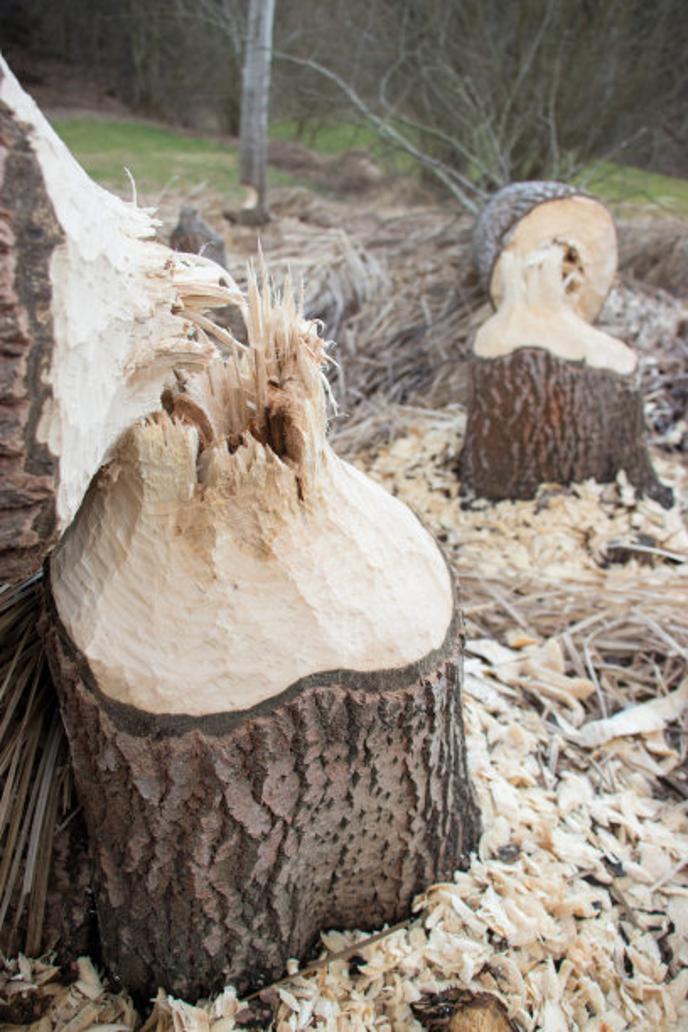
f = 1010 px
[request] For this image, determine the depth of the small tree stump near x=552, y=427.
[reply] The small tree stump near x=552, y=427 sits about 195 cm away.
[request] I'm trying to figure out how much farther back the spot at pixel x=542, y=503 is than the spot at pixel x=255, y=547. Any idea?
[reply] About 102 cm further away.
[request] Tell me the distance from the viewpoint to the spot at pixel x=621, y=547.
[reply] Roughly 183 cm from the viewpoint.
